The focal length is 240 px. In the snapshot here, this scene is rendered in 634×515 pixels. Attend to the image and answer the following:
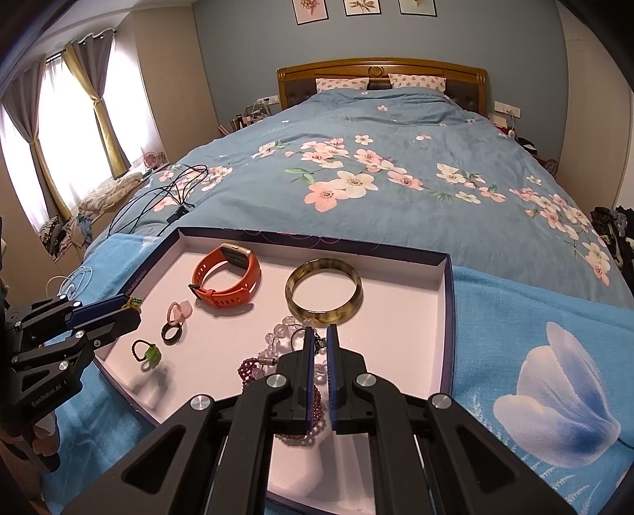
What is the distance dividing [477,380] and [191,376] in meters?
0.208

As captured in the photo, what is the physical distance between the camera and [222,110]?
7.092ft

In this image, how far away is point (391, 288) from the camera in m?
0.193

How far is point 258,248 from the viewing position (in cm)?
23.5

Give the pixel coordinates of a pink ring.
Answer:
(179, 311)

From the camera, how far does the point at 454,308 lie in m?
0.136

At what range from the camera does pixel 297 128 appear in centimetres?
79.9

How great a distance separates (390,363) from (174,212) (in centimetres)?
70.6

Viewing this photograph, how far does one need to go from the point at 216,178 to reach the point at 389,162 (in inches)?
22.65

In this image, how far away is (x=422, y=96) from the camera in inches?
47.06

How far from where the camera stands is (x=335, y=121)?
865mm

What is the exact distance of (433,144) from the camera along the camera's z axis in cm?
72.9

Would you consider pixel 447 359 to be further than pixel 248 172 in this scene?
No

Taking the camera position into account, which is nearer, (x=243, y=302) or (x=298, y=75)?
(x=243, y=302)

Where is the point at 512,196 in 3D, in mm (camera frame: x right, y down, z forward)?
(492, -198, 446)

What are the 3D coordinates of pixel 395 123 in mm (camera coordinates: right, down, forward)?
(361, -704, 941)

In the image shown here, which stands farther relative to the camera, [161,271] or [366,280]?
[161,271]

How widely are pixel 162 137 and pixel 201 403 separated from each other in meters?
2.605
